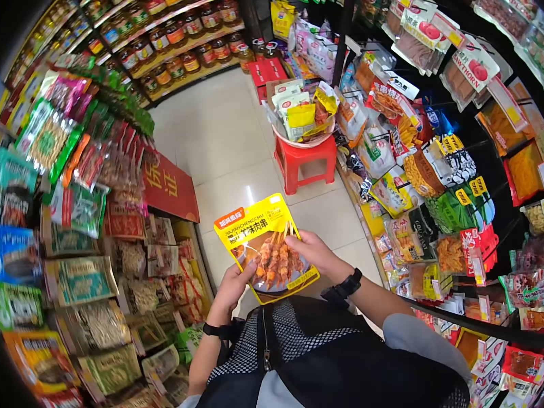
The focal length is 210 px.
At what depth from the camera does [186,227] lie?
131.0 centimetres

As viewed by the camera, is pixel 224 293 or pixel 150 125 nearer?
pixel 224 293

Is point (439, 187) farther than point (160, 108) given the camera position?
No

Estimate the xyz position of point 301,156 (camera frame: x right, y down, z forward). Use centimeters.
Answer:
(15.5, -25.3, 109.0)

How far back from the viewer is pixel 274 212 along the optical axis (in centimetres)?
46.9

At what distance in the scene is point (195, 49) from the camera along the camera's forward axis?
153.8 centimetres

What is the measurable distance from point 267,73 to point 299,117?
958mm

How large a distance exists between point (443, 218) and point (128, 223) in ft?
4.017

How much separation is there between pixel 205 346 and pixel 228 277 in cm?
17.1

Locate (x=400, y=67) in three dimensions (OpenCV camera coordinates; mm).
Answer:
(486, -541, 569)

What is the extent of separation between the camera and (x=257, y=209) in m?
0.467

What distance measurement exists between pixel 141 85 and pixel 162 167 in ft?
4.133

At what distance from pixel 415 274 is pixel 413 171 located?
1.779 feet

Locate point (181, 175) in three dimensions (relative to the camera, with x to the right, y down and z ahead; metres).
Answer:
(-0.657, -0.203, 1.411)

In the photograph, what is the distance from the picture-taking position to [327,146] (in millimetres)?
1061

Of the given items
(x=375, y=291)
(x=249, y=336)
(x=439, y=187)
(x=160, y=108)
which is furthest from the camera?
(x=160, y=108)

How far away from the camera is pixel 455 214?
472mm

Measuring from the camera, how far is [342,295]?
417mm

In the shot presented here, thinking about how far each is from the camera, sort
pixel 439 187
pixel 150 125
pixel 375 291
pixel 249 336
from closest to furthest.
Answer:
pixel 249 336 < pixel 375 291 < pixel 439 187 < pixel 150 125

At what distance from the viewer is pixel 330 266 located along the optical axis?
428 mm

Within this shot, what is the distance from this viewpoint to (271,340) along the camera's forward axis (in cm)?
27.3

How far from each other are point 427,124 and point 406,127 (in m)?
0.110

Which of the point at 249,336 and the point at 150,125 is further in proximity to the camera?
the point at 150,125
